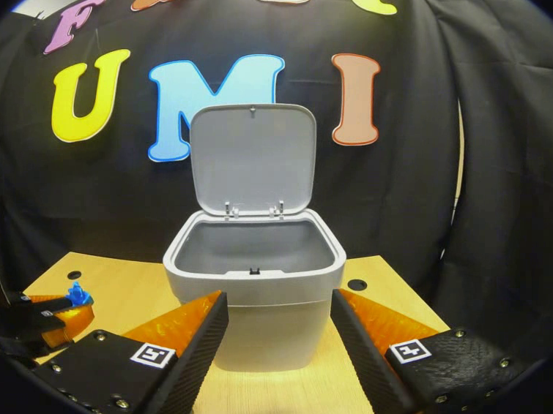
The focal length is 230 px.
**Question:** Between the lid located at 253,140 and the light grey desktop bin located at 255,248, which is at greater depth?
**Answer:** The light grey desktop bin

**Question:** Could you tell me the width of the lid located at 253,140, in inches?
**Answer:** 7.5 inches

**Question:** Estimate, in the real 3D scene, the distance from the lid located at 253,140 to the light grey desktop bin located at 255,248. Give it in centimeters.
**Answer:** 21.5 centimeters

